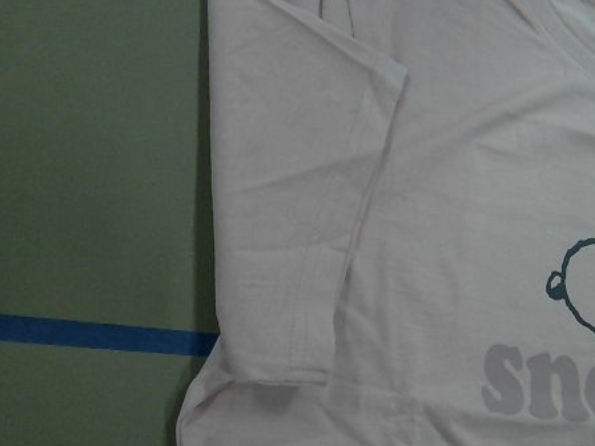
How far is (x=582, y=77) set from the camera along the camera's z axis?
381 mm

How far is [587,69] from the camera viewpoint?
0.384 meters

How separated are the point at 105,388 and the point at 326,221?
0.122 meters

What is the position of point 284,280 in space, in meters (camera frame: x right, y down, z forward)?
(-0.006, 0.026, 0.280)

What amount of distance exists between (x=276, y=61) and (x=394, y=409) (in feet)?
0.585

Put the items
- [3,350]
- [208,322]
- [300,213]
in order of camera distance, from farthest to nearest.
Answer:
[300,213], [208,322], [3,350]

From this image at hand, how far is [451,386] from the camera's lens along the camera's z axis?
30.3 centimetres

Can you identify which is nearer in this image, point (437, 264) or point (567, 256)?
point (437, 264)

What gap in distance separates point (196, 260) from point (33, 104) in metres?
0.093

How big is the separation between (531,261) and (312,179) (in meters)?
0.135

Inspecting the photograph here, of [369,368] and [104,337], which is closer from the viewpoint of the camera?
[104,337]

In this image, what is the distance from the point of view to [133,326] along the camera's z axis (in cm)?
26.1

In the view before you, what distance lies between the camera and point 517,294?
1.080 ft

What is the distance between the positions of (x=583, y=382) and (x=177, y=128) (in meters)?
0.253

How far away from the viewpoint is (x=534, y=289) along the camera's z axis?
334 mm

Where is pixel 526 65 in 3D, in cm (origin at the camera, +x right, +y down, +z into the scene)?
(13.8, -9.5, 36.7)

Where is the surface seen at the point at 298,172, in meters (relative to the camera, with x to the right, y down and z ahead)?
(0.001, -0.024, 0.300)

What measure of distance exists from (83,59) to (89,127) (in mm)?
31

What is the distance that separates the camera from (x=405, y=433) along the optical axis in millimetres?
290

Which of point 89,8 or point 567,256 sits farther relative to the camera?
point 567,256

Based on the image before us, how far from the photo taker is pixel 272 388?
27.3 centimetres

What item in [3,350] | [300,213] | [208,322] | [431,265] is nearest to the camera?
[3,350]

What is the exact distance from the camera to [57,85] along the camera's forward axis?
0.270 m
